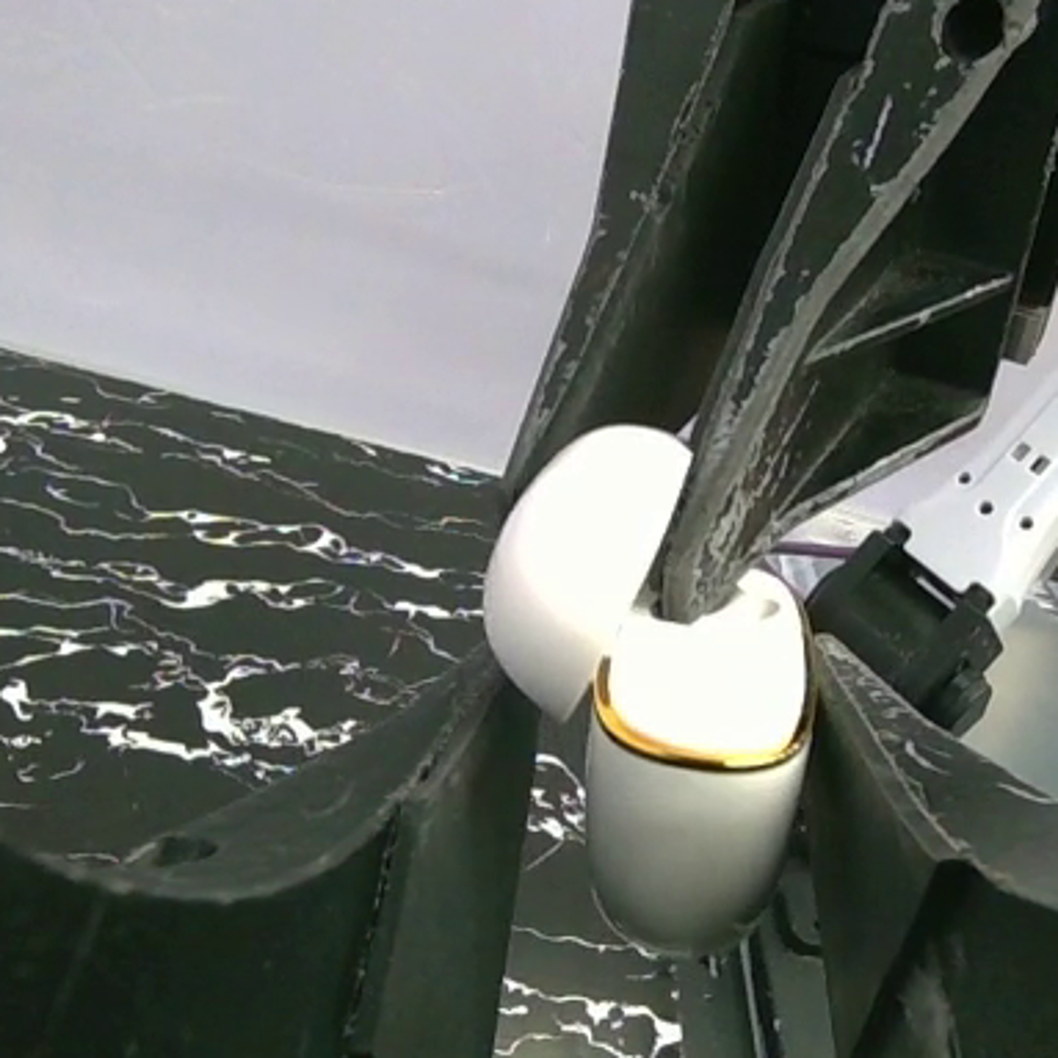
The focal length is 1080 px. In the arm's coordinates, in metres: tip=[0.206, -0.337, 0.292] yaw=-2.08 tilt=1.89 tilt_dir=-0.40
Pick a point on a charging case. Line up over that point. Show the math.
Charging case: pixel (689, 821)
Spot straight below the gripper: (661, 660)
Offset right in the image: about 0.001 m
Offset up in the image: about -0.038 m
Image right, in the arm's axes = (cos(yaw), sin(yaw)) = (cos(-2.08), sin(-2.08)) = (-0.487, -0.873)
Image up, in the arm's axes = (-sin(yaw), cos(yaw)) = (0.873, -0.487)
Move = offset right * image right + offset up * image up = 0.001 * (-0.487, -0.873) + (-0.038) * (0.873, -0.487) = (-0.034, 0.018) m
Target = tip + move = (0.206, -0.337) + (-0.034, 0.018) = (0.172, -0.319) m
Length of the move = sqrt((-0.034)^2 + 0.018^2) = 0.038 m
Already lined up (within 0.02 m)? 0.038 >= 0.02, so no
